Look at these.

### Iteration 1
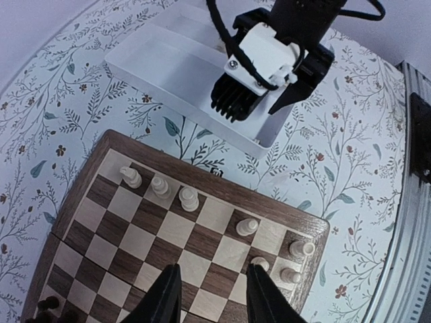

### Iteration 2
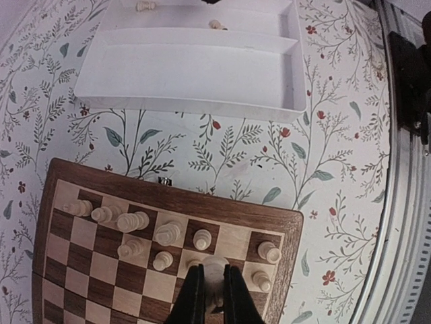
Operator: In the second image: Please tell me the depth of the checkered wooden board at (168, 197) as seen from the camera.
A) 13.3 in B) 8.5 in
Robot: B) 8.5 in
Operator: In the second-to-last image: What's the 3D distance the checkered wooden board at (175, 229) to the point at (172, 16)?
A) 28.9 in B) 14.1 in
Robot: B) 14.1 in
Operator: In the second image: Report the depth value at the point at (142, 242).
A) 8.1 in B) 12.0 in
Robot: A) 8.1 in
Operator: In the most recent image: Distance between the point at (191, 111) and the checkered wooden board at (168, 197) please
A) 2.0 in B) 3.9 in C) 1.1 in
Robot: B) 3.9 in
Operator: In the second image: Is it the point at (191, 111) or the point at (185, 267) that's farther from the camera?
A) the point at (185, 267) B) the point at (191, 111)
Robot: B) the point at (191, 111)
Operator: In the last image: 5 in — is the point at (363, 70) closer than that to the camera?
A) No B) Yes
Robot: A) No
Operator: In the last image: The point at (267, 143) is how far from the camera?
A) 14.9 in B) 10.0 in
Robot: B) 10.0 in
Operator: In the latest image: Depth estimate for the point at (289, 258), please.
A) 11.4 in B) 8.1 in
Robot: B) 8.1 in
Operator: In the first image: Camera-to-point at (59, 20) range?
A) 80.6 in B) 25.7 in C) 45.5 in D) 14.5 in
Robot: D) 14.5 in
